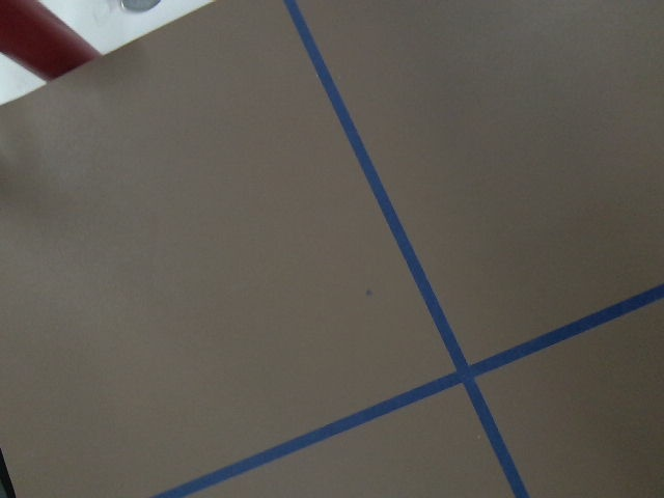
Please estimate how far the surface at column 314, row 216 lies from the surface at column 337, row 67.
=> 5.3 inches
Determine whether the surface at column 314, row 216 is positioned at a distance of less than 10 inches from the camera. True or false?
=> false
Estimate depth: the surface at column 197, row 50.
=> 17.6 inches
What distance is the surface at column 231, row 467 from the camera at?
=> 15.9 inches
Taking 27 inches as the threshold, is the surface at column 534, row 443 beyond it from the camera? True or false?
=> false
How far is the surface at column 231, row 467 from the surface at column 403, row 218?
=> 10.0 inches
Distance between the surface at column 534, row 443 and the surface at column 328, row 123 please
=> 12.4 inches
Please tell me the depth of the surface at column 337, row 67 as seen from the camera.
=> 17.0 inches
